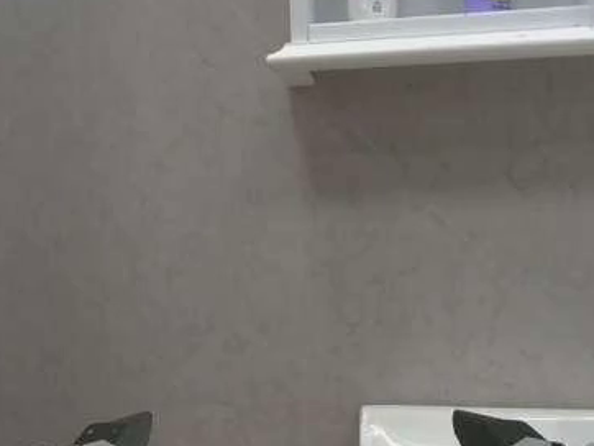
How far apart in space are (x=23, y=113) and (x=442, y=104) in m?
0.488

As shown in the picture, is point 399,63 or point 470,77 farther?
point 470,77

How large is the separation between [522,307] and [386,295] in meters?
0.147

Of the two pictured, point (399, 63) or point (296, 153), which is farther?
point (296, 153)

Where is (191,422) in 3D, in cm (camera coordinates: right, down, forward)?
(-13.0, 24.5, 76.7)

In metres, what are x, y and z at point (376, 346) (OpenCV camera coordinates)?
(0.091, 0.142, 0.731)

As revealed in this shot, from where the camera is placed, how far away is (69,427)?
786 millimetres

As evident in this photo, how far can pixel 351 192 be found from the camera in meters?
0.724

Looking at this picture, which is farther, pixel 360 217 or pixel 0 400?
pixel 0 400

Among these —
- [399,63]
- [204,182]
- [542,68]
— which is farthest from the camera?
[204,182]

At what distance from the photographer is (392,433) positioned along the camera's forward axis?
69.4cm

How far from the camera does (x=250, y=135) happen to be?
73.6 cm

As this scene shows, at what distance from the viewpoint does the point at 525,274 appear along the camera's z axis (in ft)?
2.309

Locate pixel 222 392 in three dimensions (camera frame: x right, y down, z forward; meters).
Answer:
(-0.090, 0.205, 0.759)

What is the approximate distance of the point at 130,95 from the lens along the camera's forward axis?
2.473ft

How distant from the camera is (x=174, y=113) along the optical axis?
74.7 cm

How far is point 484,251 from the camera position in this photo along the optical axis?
0.708 m

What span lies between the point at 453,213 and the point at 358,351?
7.38 inches

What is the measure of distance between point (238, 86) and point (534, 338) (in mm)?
431

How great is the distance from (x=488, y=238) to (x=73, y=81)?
50.9cm

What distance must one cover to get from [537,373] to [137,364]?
18.35 inches

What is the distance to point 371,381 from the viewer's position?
0.734 meters

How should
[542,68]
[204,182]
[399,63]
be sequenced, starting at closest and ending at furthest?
[399,63] < [542,68] < [204,182]
